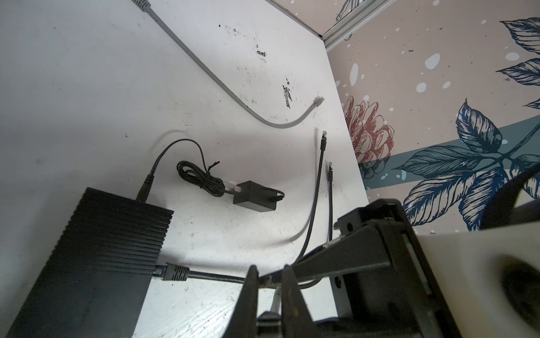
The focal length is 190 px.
From where this photo was taken, how far away is pixel (x=140, y=289)? (in m) Roughly is fine.
=> 0.15
Does pixel (x=261, y=40) lie farther from the camera than pixel (x=421, y=75)? Answer yes or no.
=> no
Is pixel (x=77, y=221) more distant from the camera than 0.08 metres? Answer yes or no.
=> yes
I'm trying to figure out if pixel (x=203, y=166) or pixel (x=491, y=82) is closer to the camera. Which?
=> pixel (x=203, y=166)
How much is the distance from pixel (x=421, y=75) to pixel (x=140, y=289)? (in m) Roughly is fine.
=> 0.71
Judging from the image, how far is pixel (x=261, y=40) from pixel (x=203, y=166)? (in m) Roughly is fine.
=> 0.29
Please estimate how far pixel (x=396, y=223) lies from pixel (x=491, y=82). (in m) Roughly is fine.
=> 0.58
